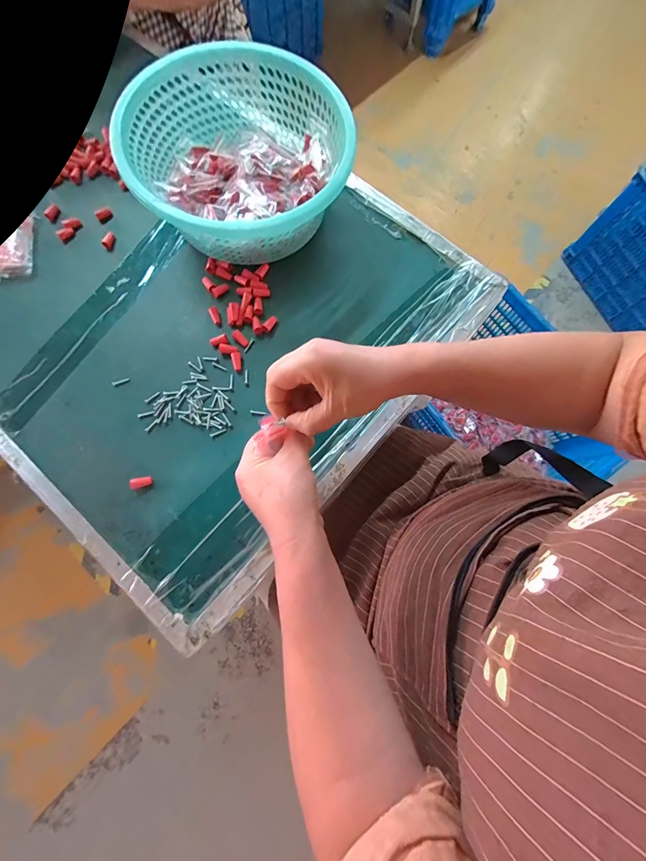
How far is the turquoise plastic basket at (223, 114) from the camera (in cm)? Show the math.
Edges: (109, 145), (357, 145)
True span ≈ 31.8 cm
Span in the image = 357 − 109 = 248 px
Focal length ≈ 330 px
Depth = focal length × true span ÷ span in the image = 330 × 31.8 ÷ 248 = 42.3 cm
